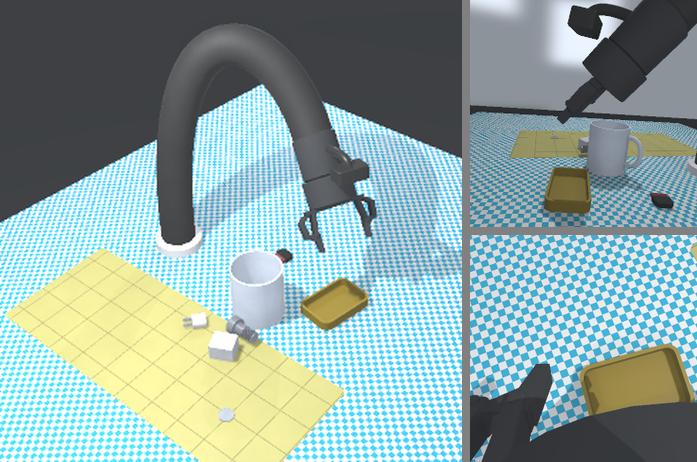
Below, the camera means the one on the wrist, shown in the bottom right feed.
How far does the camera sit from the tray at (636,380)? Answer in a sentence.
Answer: It's 23.9 cm away.
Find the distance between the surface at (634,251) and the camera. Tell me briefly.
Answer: Roughly 27.5 cm.
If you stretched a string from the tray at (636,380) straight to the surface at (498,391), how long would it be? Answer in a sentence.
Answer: My estimate is 14.9 cm.
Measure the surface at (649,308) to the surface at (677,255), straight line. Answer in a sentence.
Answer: My estimate is 7.6 cm.
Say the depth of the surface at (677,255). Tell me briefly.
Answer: 26.8 cm, roughly.
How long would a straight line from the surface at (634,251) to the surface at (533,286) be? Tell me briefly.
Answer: roughly 12.8 cm
